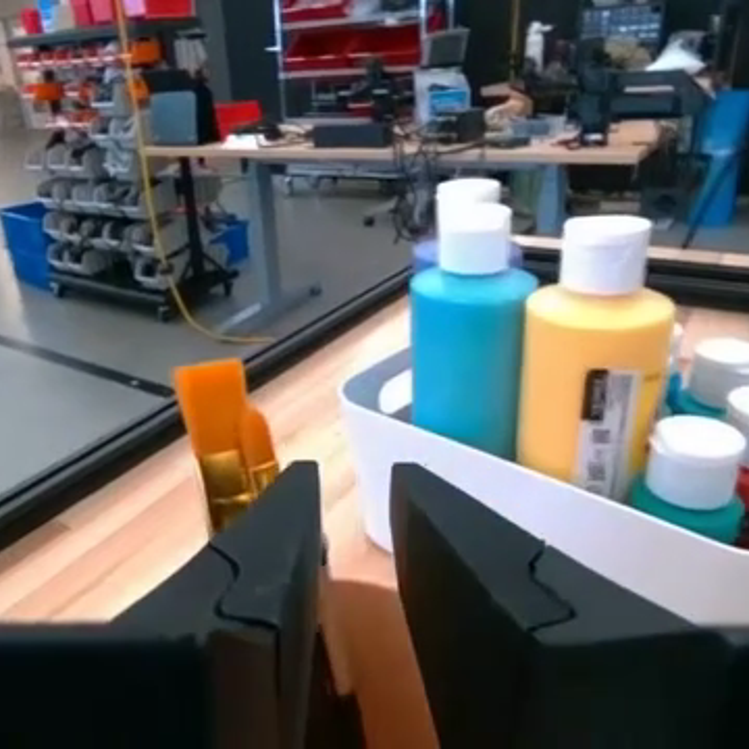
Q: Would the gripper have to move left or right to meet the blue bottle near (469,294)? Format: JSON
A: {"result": "right"}
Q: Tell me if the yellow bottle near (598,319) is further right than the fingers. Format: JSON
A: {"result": true}
